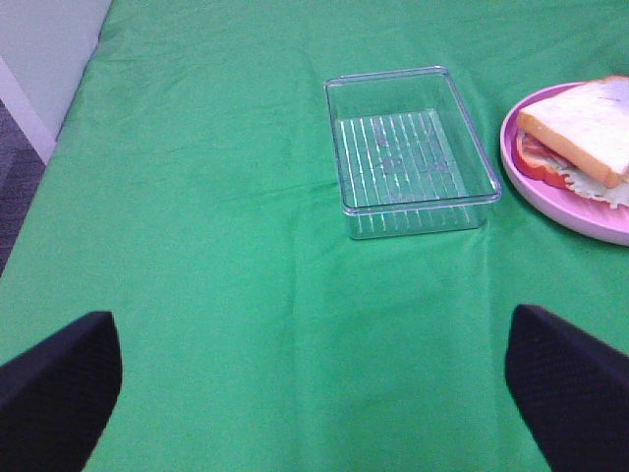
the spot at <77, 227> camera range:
47.2 cm
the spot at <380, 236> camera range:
43.9 cm
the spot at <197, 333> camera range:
39.3 cm
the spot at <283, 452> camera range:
33.4 cm
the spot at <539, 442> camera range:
10.9 cm
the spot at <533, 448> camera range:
32.5 cm
